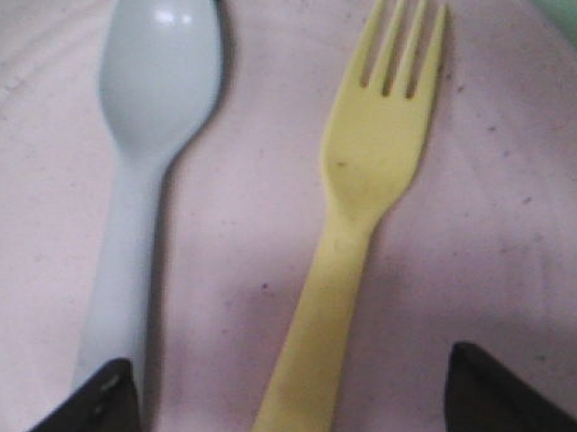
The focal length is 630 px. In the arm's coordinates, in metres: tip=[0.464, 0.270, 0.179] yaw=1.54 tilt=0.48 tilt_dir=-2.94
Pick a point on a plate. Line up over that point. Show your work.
Plate: pixel (517, 247)
Spot straight below the gripper: (319, 372)
Error right in the image ≈ 0.051 m
Error up in the image ≈ 0.030 m
Image right, in the arm's axes = (cos(yaw), sin(yaw)) = (cos(1.54), sin(1.54)) = (0.031, 1.000)
Image up, in the arm's axes = (-sin(yaw), cos(yaw)) = (-1.000, 0.031)
Move = error right * image right + error up * image up = 0.051 * (0.031, 1.000) + 0.030 * (-1.000, 0.031) = (-0.028, 0.052) m
Target = tip + move = (0.464, 0.270) + (-0.028, 0.052) = (0.436, 0.322) m
Distance to move = sqrt((-0.028)^2 + 0.052^2) = 0.059 m
Lined up to begin with (within 0.02 m)? 0.059 >= 0.02, so no
